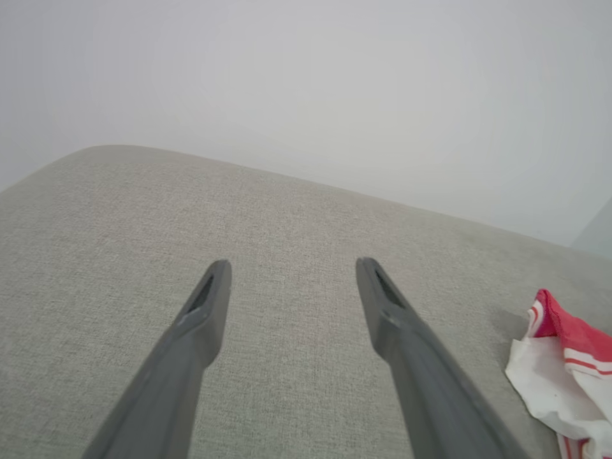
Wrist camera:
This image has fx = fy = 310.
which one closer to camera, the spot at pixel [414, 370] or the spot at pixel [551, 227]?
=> spot at pixel [414, 370]
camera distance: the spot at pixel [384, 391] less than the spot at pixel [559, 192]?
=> yes
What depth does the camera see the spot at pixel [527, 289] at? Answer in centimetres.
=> 33.2
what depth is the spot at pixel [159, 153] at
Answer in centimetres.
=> 45.1
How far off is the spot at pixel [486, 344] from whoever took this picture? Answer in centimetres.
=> 26.4
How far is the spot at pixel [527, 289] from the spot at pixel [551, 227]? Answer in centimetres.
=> 55.4
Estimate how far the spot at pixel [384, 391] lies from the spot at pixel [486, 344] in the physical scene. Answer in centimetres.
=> 10.9
